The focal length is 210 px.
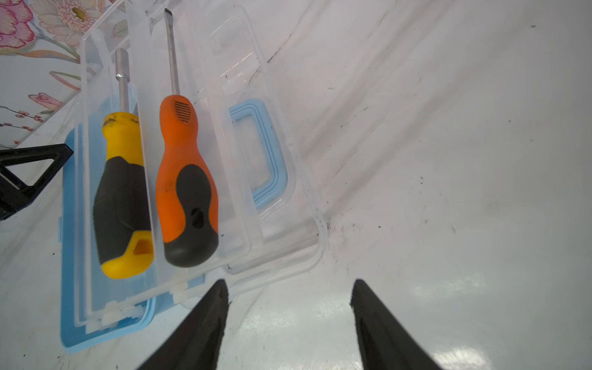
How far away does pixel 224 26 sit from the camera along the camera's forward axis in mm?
319

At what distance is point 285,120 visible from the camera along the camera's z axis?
9.72 inches

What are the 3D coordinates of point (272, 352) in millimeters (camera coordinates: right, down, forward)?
(-16, 167, 208)

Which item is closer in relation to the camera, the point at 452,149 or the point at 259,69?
the point at 452,149

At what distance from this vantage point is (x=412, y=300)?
171mm

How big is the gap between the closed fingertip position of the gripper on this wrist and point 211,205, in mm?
67

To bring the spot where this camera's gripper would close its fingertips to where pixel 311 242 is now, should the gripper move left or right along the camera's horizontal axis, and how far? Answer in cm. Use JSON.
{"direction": "right", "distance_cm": 2.5}

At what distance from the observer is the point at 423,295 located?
0.552 ft

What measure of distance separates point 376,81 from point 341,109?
4.2 cm

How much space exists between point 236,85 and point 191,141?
0.17 m

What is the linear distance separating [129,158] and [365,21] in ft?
0.85

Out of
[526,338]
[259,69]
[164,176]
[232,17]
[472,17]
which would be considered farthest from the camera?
[232,17]

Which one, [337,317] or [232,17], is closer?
[337,317]

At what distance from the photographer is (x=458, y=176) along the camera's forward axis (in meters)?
0.17

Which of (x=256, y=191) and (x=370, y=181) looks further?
(x=256, y=191)

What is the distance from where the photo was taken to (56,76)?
48.0 cm

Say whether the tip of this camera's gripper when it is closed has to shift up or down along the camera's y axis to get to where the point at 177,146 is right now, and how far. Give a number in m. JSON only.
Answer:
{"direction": "up", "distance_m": 0.067}

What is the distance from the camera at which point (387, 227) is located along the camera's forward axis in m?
0.19

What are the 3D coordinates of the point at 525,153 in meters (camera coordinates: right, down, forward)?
(0.182, -0.015, 0.158)

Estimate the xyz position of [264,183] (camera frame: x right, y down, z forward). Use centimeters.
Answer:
(-2.7, 1.0, 24.3)

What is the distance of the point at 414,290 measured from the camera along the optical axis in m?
0.17

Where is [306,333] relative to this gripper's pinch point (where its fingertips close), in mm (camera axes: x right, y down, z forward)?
(18, 92, 104)

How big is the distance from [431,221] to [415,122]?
0.276ft

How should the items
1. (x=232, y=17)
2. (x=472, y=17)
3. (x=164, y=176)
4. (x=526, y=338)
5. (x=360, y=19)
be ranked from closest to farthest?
1. (x=164, y=176)
2. (x=526, y=338)
3. (x=472, y=17)
4. (x=360, y=19)
5. (x=232, y=17)

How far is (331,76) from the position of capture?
9.18 inches

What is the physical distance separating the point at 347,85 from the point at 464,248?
17.4 centimetres

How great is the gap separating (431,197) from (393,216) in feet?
0.11
